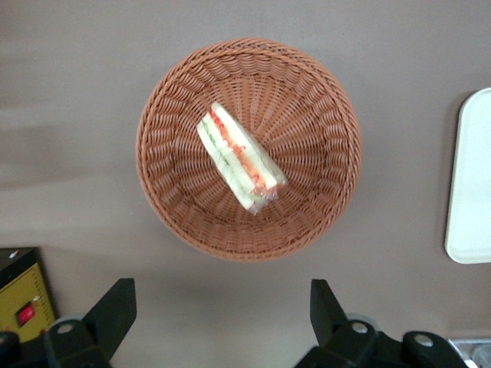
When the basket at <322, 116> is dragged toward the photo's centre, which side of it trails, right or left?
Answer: right
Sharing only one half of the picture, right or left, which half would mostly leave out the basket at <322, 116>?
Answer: left
